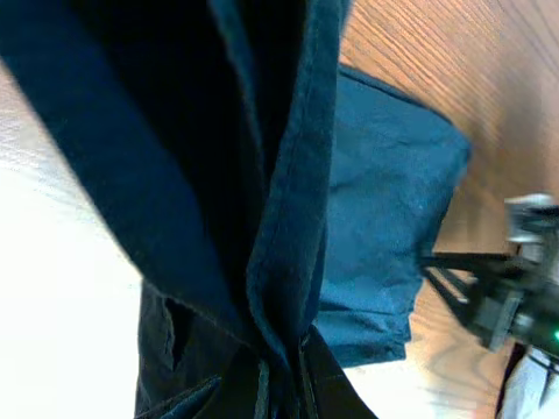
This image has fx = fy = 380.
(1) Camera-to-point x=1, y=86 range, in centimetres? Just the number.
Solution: 22.9
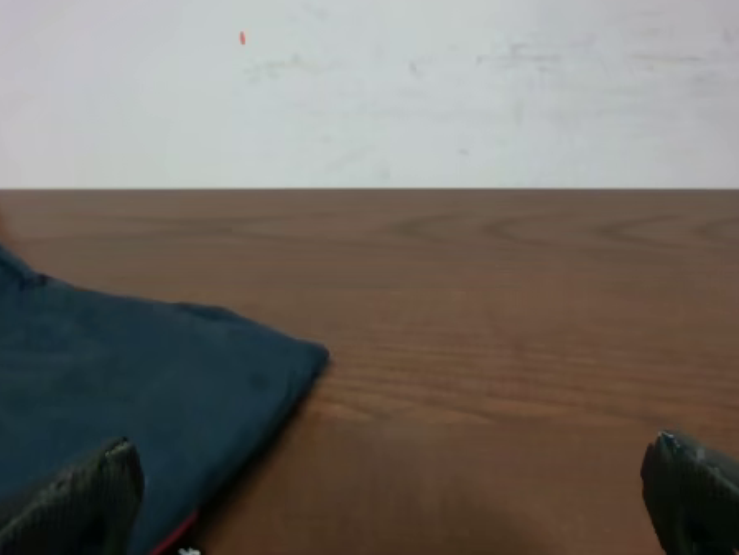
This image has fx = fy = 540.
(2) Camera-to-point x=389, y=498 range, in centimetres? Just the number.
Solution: 27.7
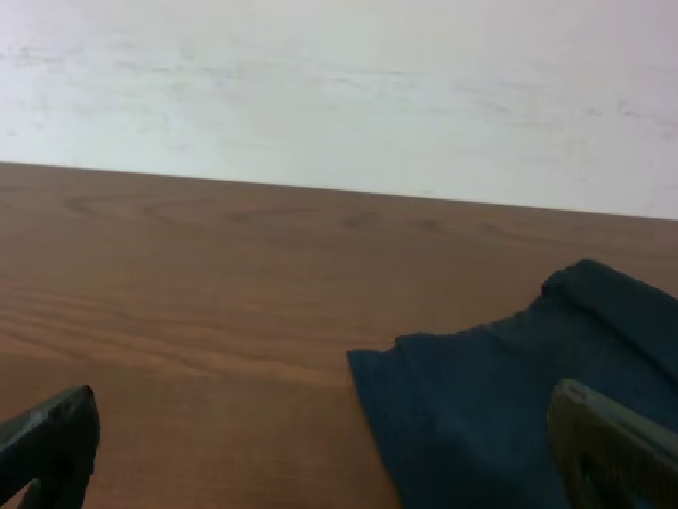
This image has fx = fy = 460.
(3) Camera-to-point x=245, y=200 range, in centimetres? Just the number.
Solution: 55.7
